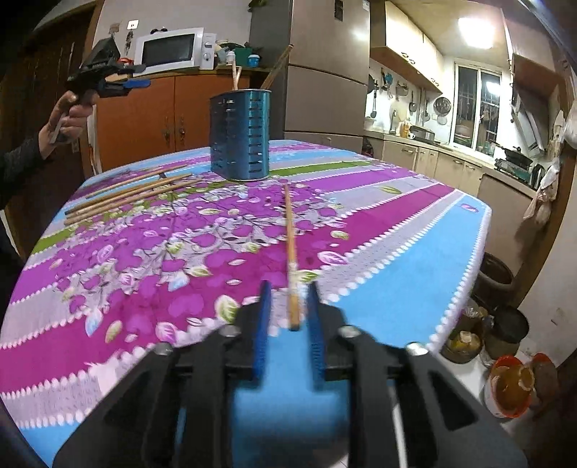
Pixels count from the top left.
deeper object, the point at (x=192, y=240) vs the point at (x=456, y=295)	The point at (x=192, y=240).
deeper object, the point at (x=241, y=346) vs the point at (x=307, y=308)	The point at (x=307, y=308).
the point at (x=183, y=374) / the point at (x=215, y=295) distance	68 millimeters.
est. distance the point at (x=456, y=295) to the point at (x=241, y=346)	154 millimeters.
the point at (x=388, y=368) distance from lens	63 millimeters.
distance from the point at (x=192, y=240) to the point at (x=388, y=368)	174 millimeters.
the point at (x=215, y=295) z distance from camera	129 millimeters.
